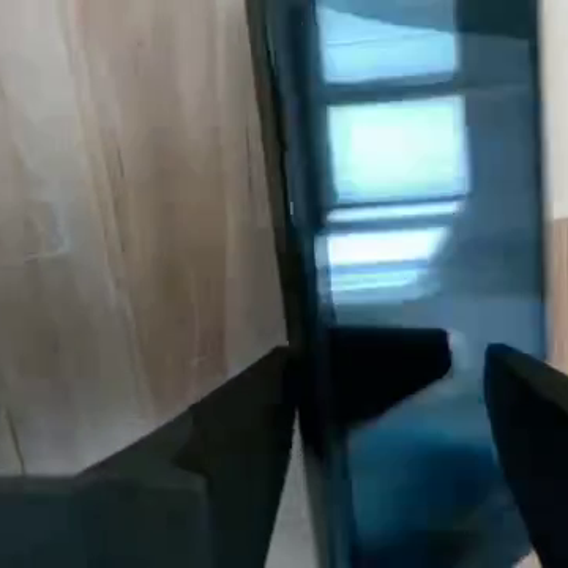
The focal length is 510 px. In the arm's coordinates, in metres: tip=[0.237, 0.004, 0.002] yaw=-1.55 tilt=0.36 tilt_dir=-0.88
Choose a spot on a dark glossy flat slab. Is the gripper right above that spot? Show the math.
Dark glossy flat slab: at (417, 188)
Spot straight below the gripper: (397, 368)
Error right in the picture ~ 0.006 m
Error up in the picture ~ 0.039 m
Picture right, in the arm's axes = (cos(yaw), sin(yaw)) = (cos(-1.55), sin(-1.55)) = (0.021, -1.000)
Picture up, in the arm's axes = (-sin(yaw), cos(yaw)) = (1.000, 0.021)
Move = error right * picture right + error up * picture up = 0.006 * (0.021, -1.000) + 0.039 * (1.000, 0.021) = (0.039, -0.005) m
Goal = tip + move = (0.237, 0.004) + (0.039, -0.005) = (0.276, -0.001) m
Distance to move = sqrt(0.039**2 + (-0.005)**2) = 0.039 m
Lined up (within 0.02 m)? 0.039 >= 0.02, so no
